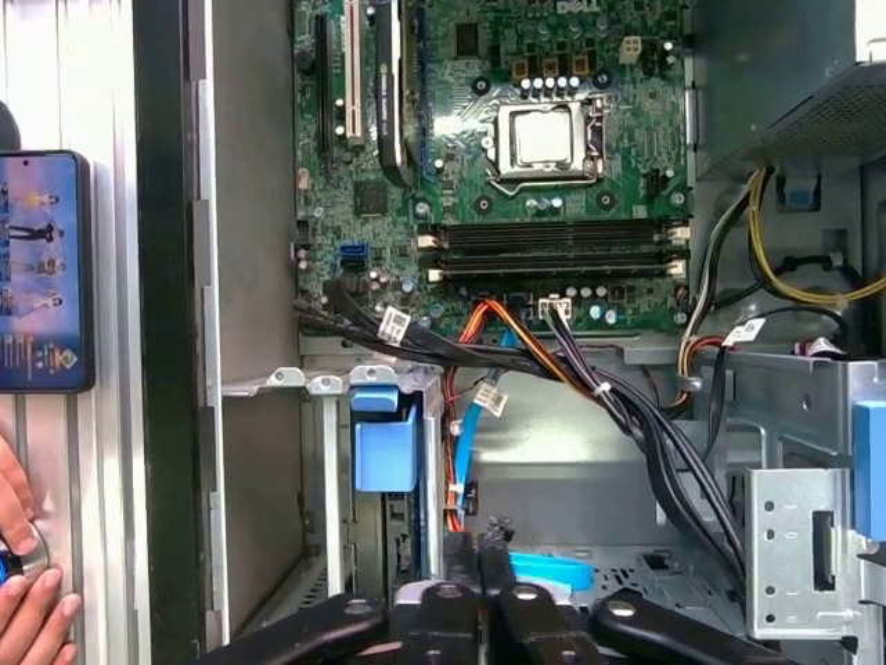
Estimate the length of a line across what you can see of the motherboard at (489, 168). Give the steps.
True size ≈ 24.1 cm
Edges: (298, 168), (685, 168)
Apparent size = 685 - 298 = 387 px
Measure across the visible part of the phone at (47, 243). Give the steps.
True size ≈ 16.5 cm
Edges: (47, 151), (47, 392)
Apparent size = 392 - 151 = 241 px
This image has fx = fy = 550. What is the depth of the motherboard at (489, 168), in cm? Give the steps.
Distance from the camera = focal length × true size / apparent size = 550 × 24.1 / 387 = 34.3 cm
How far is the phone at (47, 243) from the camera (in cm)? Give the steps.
Distance from the camera = focal length × true size / apparent size = 550 × 16.5 / 241 = 37.7 cm
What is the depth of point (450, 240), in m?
0.335
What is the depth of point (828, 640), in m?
0.199
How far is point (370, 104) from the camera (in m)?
0.346
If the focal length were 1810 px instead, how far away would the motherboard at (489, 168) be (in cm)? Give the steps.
Distance from the camera = focal length × true size / apparent size = 1810 × 24.1 / 387 = 112.7 cm
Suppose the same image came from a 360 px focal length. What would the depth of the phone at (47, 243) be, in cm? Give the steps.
Distance from the camera = focal length × true size / apparent size = 360 × 16.5 / 241 = 24.6 cm
